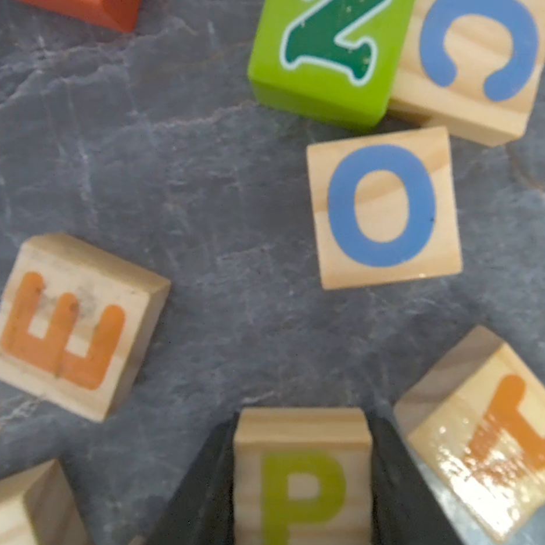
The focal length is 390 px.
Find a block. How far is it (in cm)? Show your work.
Position in the image: (379, 180)
Edges: (313, 216), (454, 200)
Size in the image = √((454 - 313)² + (216 - 200)²) = 142 px
Actual size ≈ 3.0 cm
Depth = focal length × actual size / size in the image = 390 × 3.0 / 142 = 8.2 cm
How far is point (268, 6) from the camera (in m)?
0.077
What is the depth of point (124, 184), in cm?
9.8
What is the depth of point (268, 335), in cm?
9.8
